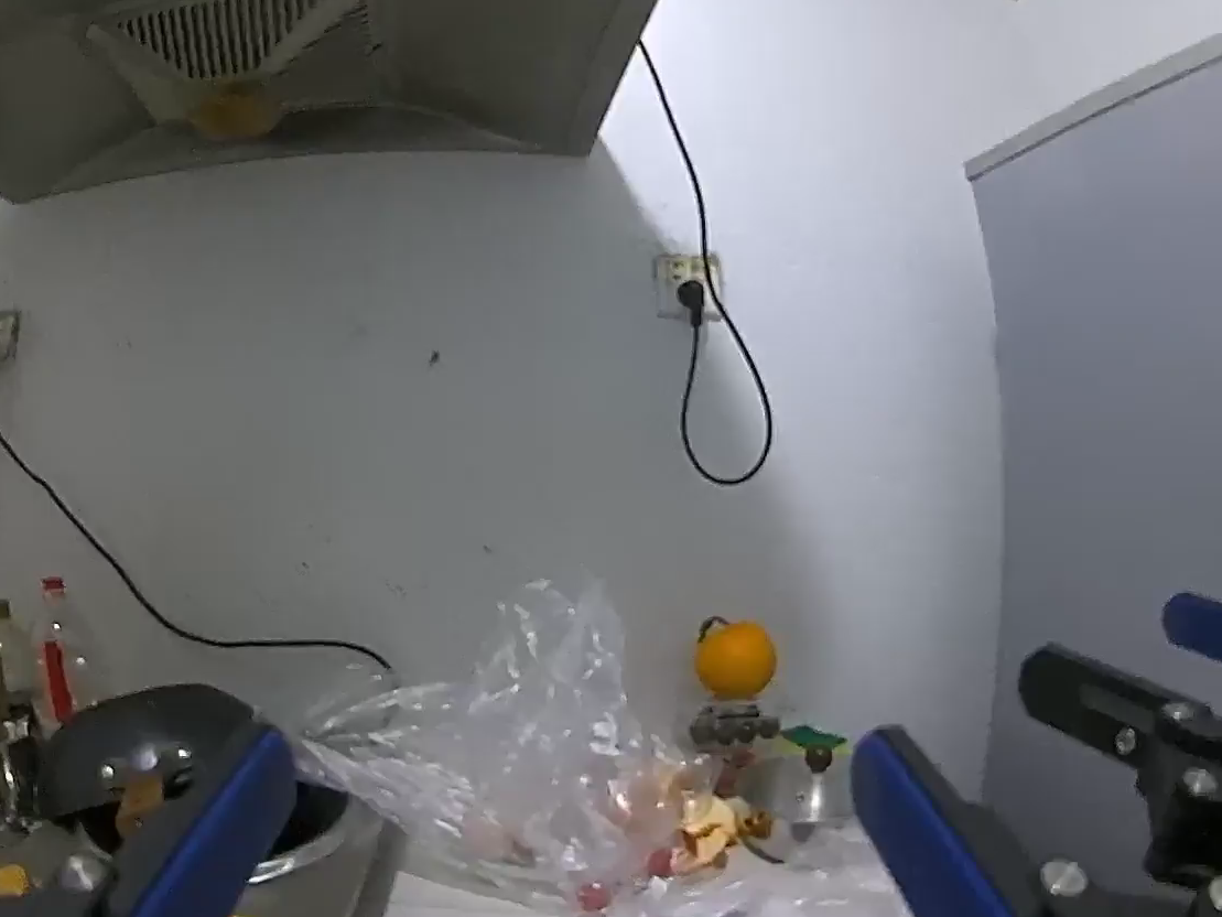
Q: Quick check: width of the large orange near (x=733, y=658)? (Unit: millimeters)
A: 95 millimeters wide.
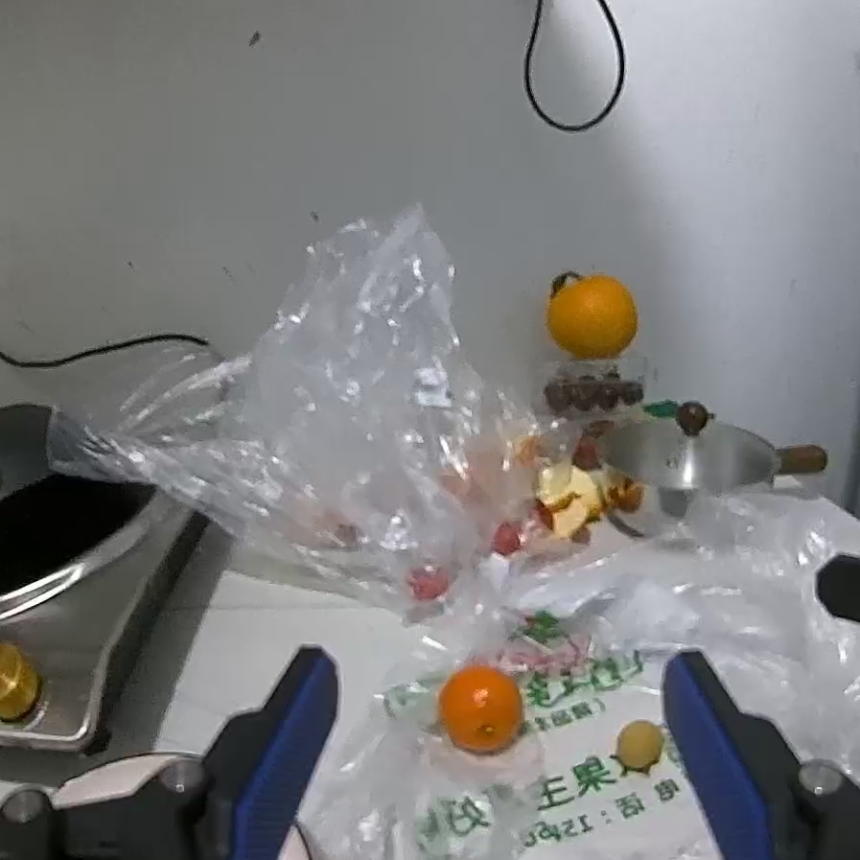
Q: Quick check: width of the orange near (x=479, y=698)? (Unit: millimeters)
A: 43 millimeters wide.
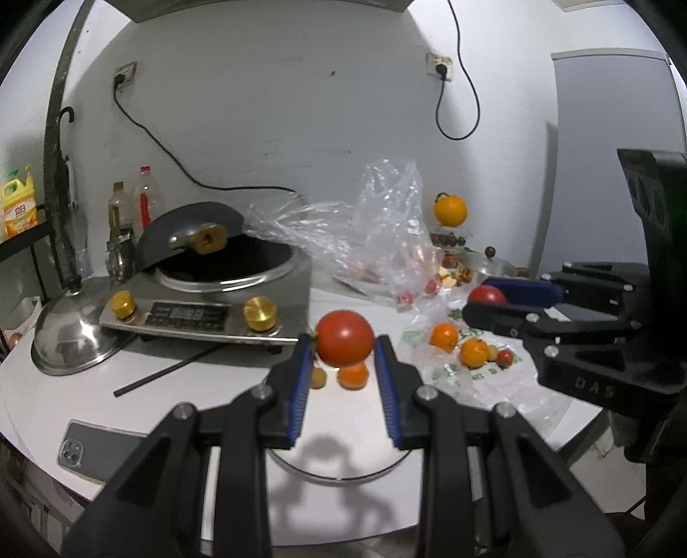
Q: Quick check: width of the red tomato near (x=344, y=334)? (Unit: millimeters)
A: 26 millimeters wide.
